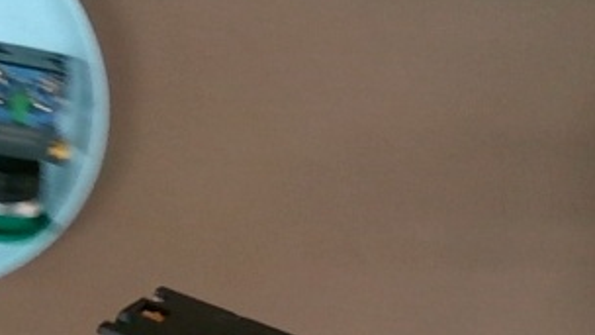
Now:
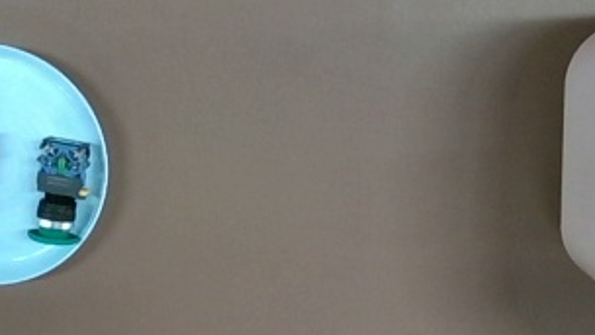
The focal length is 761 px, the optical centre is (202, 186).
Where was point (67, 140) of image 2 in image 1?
[27, 52]
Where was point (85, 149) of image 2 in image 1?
[59, 72]
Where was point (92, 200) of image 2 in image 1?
[73, 159]
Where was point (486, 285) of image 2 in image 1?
out of view
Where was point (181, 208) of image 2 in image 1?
[224, 167]
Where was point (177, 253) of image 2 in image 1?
[212, 237]
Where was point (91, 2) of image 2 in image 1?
out of view
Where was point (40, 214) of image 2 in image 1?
out of view
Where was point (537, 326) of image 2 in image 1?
out of view
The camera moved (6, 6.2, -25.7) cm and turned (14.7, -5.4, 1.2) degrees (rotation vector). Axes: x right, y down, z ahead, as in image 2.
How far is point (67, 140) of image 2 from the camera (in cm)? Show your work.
Same point in image 1: (27, 52)
Lens distortion: small
Corrected for the turn = (27, 52) rotated by (-14.7, 5.4, -1.2) degrees = (102, 252)
Disparity in y = 252 - 140 = 112 px
Pixels from centre = 252 - 186 = 66 px
Depth = (focal length * move down - pixels from centre * move ahead) / disparity = (761 * 6.2 - 66 * (-25.7)) / 112 = (4718.2 - (-1696.2)) / 112 = 6414.4 / 112 = 57.3 cm
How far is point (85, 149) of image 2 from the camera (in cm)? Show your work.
Same point in image 1: (59, 72)
Lens distortion: small
Corrected for the turn = (59, 72) rotated by (-14.7, 5.4, -1.2) degrees = (133, 271)
Disparity in y = 271 - 149 = 122 px
Pixels from centre = 271 - 186 = 85 px
Depth = (focal length * move down - pixels from centre * move ahead) / disparity = (761 * 6.2 - 85 * (-25.7)) / 122 = (4718.2 - (-2184.5)) / 122 = 6902.7 / 122 = 56.6 cm
